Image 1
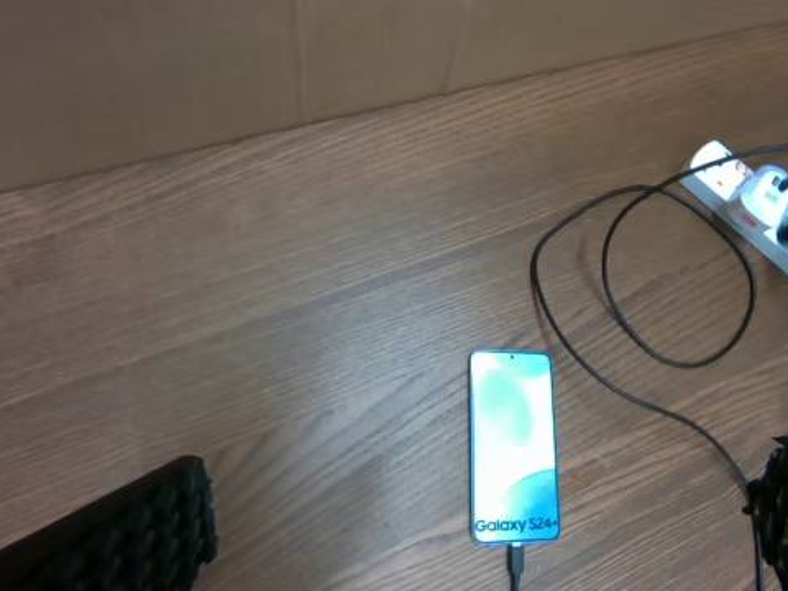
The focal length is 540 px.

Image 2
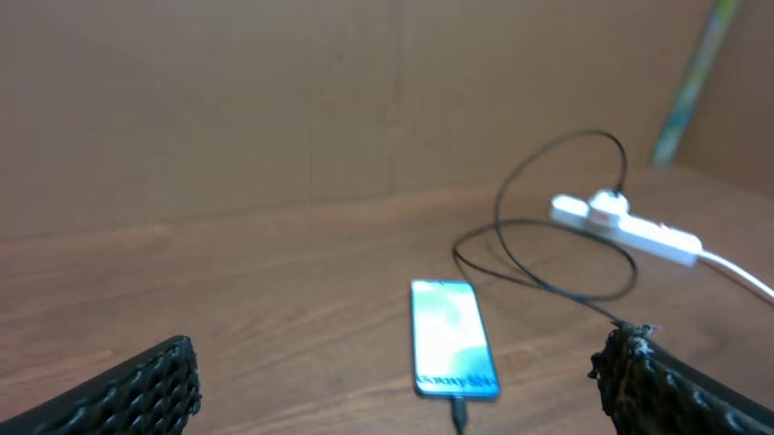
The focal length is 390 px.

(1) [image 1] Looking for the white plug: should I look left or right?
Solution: right
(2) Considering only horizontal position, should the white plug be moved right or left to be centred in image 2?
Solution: left
